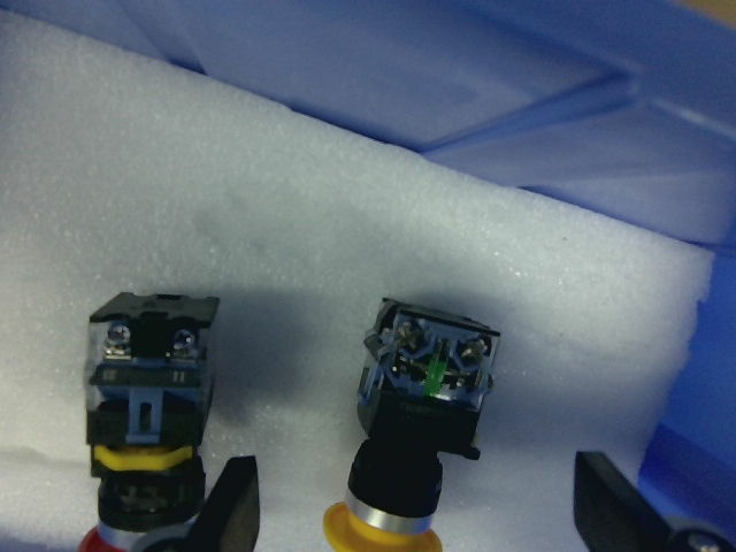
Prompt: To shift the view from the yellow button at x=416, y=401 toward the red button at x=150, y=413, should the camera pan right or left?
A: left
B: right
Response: A

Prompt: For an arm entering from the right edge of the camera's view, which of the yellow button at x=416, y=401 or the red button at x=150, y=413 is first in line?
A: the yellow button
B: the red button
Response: A

